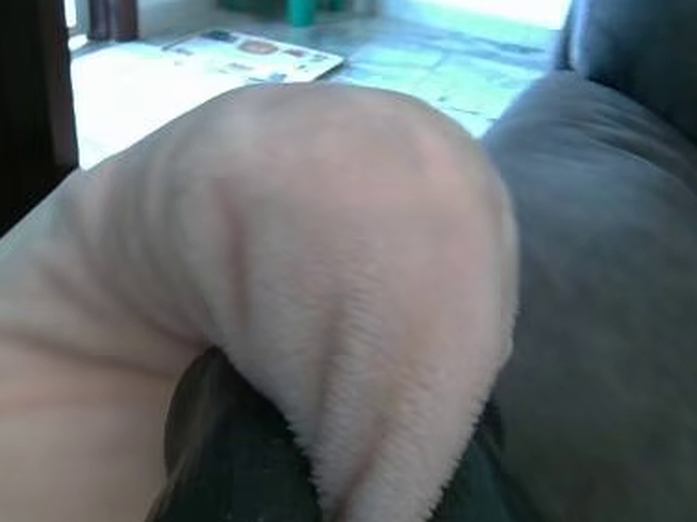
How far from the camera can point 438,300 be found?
0.211ft

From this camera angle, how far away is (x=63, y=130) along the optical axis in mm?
955

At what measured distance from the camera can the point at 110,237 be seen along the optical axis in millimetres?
101

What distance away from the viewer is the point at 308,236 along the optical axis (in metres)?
0.068

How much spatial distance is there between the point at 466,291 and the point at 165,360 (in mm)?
55

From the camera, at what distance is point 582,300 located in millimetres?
428

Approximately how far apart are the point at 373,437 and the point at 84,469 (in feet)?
0.210

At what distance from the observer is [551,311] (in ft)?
1.358

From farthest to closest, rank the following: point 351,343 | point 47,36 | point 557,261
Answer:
point 47,36 → point 557,261 → point 351,343

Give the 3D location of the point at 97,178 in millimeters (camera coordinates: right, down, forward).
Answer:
(-39, -13, 112)

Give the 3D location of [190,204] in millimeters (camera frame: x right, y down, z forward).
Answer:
(-16, -6, 76)

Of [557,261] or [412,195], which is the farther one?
[557,261]

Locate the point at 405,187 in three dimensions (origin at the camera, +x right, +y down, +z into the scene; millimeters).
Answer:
(5, -7, 69)

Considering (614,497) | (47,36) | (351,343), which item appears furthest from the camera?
(47,36)

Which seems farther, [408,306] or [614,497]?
[614,497]

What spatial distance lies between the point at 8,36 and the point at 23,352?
3.169ft

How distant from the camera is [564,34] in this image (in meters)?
0.895

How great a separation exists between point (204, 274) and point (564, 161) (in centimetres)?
56.8

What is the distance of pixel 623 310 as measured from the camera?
43.4 cm

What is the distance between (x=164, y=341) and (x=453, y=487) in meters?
0.055

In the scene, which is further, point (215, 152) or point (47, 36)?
point (47, 36)

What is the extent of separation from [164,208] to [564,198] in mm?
488

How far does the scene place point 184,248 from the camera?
0.078 m
